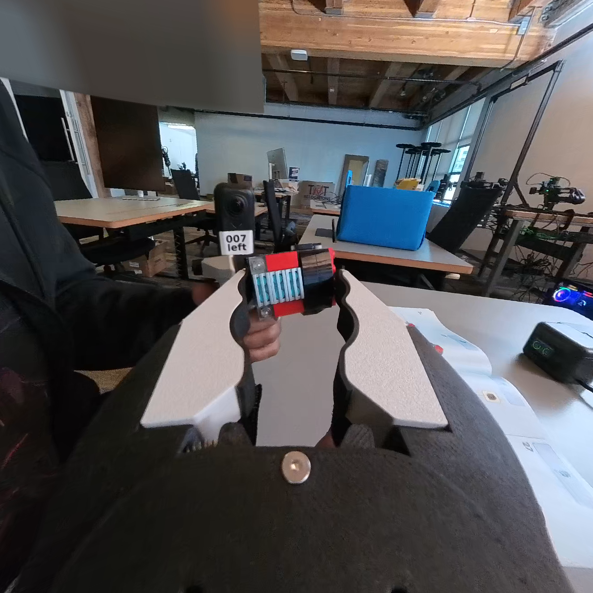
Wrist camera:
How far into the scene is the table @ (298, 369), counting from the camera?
The depth is 0.328 meters.
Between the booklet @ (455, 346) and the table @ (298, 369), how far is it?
My estimate is 0.239 meters.
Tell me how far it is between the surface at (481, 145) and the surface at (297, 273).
About 5.989 meters.
